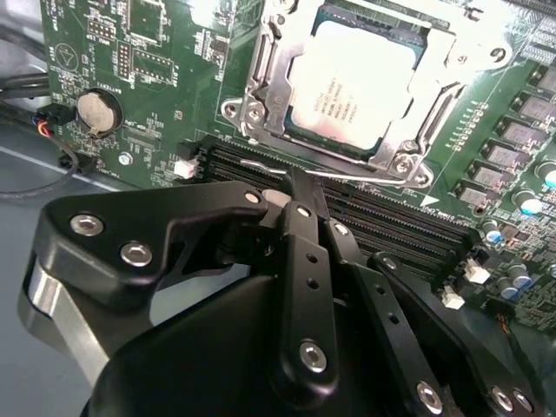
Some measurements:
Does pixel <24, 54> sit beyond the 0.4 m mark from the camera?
No
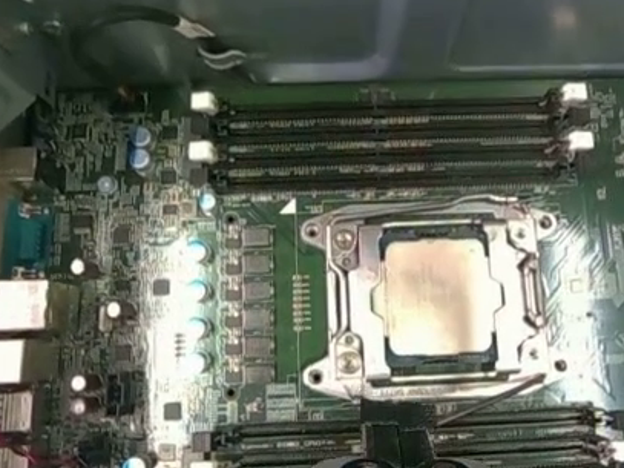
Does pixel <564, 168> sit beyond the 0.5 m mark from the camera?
No
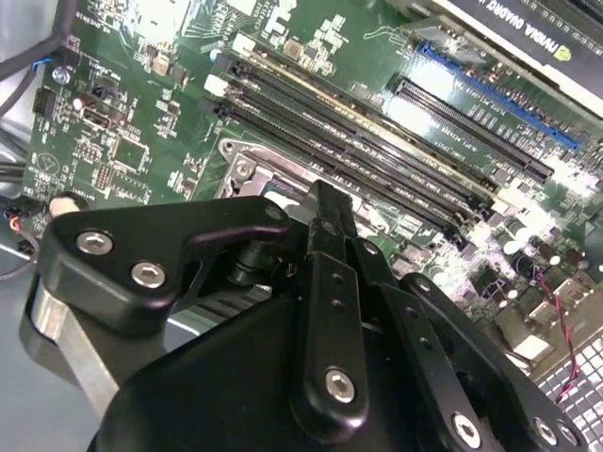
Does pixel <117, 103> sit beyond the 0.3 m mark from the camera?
No
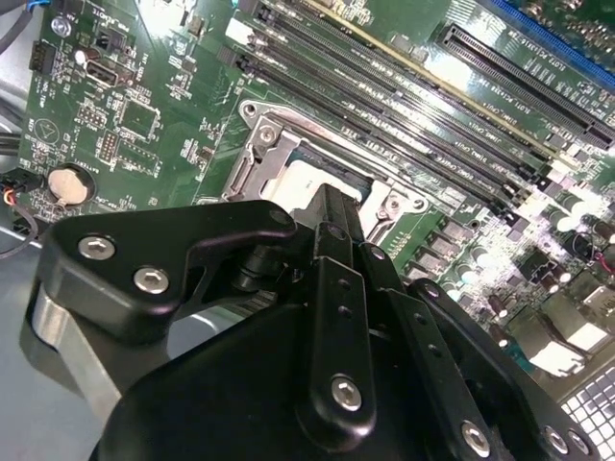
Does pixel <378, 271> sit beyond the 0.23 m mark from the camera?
No
